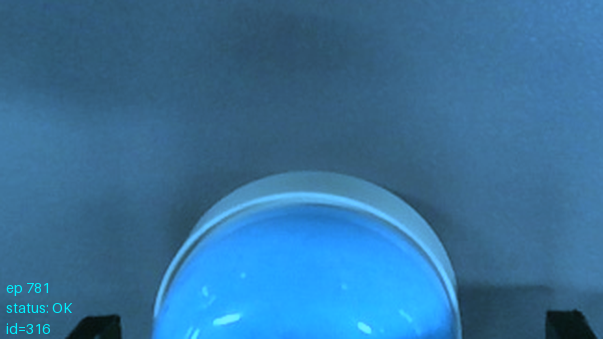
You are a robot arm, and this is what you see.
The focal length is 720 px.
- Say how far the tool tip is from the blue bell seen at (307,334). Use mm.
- 47mm
